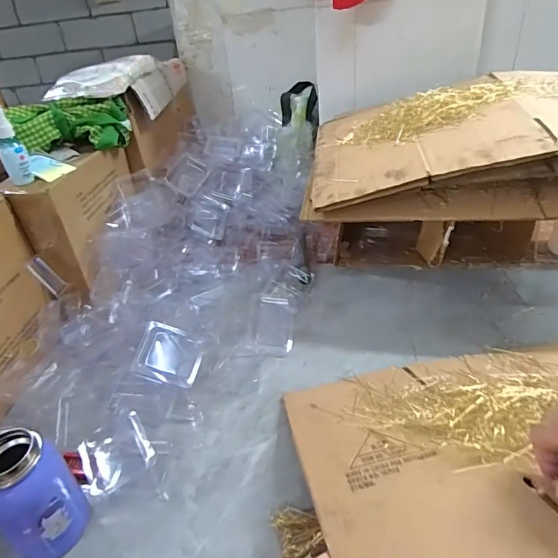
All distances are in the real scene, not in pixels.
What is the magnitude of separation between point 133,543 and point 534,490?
39.8cm

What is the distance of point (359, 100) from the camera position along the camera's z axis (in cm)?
94.7

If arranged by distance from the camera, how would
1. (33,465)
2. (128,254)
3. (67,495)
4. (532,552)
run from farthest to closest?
1. (128,254)
2. (67,495)
3. (33,465)
4. (532,552)

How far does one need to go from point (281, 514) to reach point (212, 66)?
3.405ft

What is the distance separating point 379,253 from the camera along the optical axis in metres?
0.88

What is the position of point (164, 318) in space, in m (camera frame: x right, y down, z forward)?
(-0.203, 0.066, 0.725)

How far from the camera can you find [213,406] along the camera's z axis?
1.984 ft

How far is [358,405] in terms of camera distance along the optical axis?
1.752ft

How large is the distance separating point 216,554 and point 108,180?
25.92 inches

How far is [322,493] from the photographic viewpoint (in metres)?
0.40

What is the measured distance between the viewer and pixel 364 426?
0.49m

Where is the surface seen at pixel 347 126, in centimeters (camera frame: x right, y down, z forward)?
(13.9, -31.9, 83.6)

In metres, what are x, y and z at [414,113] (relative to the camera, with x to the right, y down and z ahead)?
(0.240, -0.300, 0.728)

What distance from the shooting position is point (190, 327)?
0.72 meters

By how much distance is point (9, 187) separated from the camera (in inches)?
25.05

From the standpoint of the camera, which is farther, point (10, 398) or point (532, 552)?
point (10, 398)

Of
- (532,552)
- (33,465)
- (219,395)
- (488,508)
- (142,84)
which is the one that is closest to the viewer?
(532,552)

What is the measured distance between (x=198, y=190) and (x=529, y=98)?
2.002ft

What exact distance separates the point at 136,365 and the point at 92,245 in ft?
0.84

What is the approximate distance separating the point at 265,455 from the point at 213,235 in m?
0.45

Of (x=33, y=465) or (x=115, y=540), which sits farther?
(x=115, y=540)

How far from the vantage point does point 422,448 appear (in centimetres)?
43.4

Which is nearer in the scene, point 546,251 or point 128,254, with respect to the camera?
point 128,254
